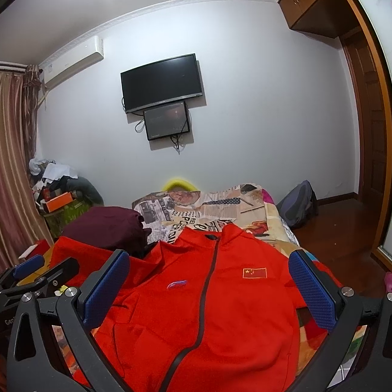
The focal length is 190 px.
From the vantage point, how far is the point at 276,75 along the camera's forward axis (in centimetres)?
140.1

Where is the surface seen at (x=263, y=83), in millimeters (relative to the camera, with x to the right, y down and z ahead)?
(624, -1073, 1440)

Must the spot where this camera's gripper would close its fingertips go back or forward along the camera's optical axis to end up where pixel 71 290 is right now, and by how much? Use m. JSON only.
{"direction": "back", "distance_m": 0.061}

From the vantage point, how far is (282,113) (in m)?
1.52

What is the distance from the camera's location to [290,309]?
10.43 inches

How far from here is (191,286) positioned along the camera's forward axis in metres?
0.42

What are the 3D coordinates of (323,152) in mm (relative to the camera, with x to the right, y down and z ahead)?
(1361, -477, 1611)

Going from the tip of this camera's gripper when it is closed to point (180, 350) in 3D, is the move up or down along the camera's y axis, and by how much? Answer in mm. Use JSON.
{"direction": "down", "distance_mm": 186}

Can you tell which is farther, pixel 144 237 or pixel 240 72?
pixel 240 72

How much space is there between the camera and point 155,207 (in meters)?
0.97

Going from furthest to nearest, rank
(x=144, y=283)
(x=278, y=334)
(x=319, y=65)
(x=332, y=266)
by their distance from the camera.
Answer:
1. (x=319, y=65)
2. (x=332, y=266)
3. (x=144, y=283)
4. (x=278, y=334)

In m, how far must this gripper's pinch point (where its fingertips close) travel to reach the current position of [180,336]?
0.27

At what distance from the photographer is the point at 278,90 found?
1.45 meters

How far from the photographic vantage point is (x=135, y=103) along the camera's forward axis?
149.6 cm

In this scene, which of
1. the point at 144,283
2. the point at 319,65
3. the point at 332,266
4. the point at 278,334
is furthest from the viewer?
the point at 319,65

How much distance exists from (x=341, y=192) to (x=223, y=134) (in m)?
1.59

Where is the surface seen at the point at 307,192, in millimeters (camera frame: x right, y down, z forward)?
(996, -38, 1451)

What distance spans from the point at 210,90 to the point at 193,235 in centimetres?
141.3

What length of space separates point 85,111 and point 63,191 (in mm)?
862

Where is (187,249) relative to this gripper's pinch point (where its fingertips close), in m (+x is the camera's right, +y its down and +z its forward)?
(-0.038, 0.133, 0.457)

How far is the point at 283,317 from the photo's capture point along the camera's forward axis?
253 mm

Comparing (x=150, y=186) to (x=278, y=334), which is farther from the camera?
(x=150, y=186)

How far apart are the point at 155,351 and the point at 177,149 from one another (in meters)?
1.63

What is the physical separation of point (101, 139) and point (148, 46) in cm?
106.7

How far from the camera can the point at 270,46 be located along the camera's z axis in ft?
4.25

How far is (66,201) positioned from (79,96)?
113.1 cm

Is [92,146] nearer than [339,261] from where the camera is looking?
No
